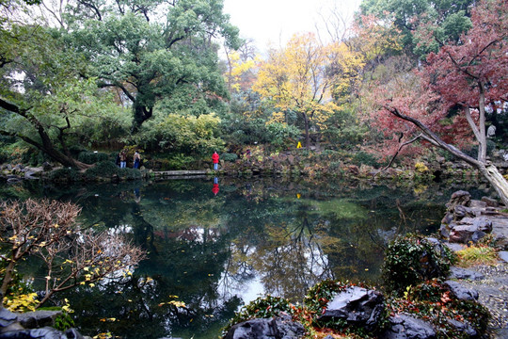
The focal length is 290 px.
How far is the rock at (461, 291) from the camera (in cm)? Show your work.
Edges: (444, 282), (478, 297)
Real size: about 41.1 cm
Size in the image = sqrt((478 - 444)^2 + (297 - 282)^2) = 37 px
Depth = focal length * real size / size in the image = 290 * 41.1 / 37 = 322.1 cm
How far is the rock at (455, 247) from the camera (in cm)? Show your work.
Edges: (445, 244), (466, 245)
Real size: about 38.5 cm
Size in the image = sqrt((466 - 445)^2 + (245 - 244)^2) = 21 px
Depth = focal length * real size / size in the image = 290 * 38.5 / 21 = 531.7 cm
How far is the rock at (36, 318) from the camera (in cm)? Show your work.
Edges: (17, 317), (61, 313)
Real size: about 34.9 cm
Size in the image = sqrt((61 - 17)^2 + (317 - 313)^2) = 44 px
Depth = focal length * real size / size in the image = 290 * 34.9 / 44 = 230.0 cm
